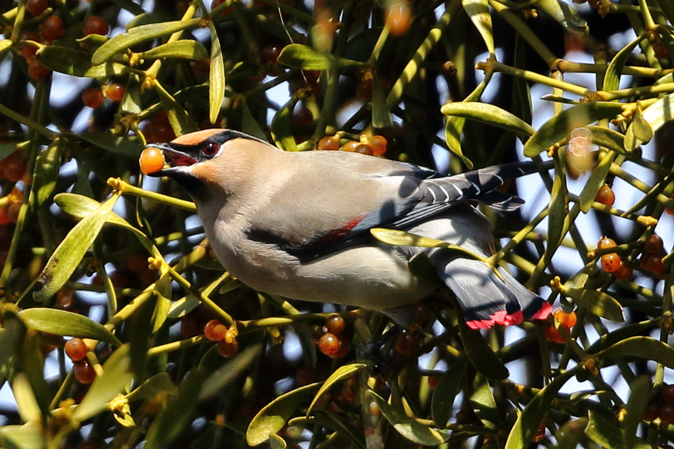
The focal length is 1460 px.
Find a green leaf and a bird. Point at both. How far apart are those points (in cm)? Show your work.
Green leaf: at (138, 37), depth ≈ 52.3 cm
Bird: at (336, 223), depth ≈ 59.9 cm
Gap in the image plane ≈ 9.7 cm
Depth gap = 59.9 - 52.3 = 7.6 cm
Straight-line distance = √(gap in the image plane² + depth gap²) = √(9.7² + 7.6²) = 12.3 cm
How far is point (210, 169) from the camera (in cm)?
60.5
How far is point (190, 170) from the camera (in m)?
0.593
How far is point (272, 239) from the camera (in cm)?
60.2
